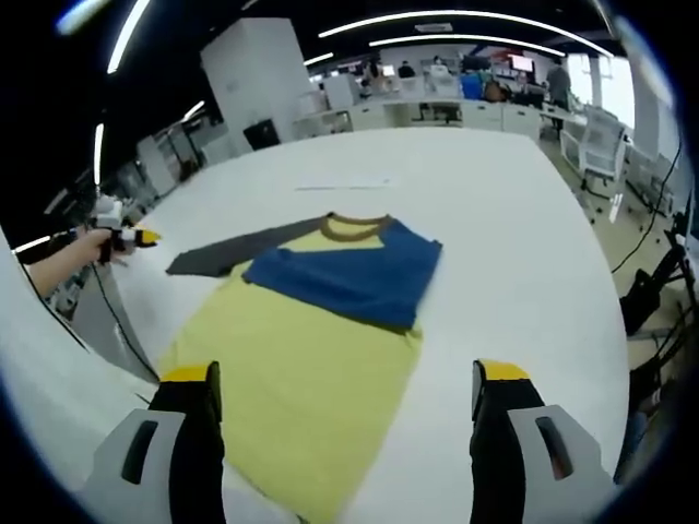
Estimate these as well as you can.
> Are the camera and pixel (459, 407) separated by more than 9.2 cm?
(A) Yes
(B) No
A
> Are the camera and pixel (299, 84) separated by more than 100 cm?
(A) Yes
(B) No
A
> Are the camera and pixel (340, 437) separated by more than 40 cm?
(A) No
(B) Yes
A
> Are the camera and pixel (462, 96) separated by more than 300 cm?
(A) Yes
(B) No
B
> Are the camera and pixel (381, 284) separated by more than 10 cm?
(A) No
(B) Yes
B
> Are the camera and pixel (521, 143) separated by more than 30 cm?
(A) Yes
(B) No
A
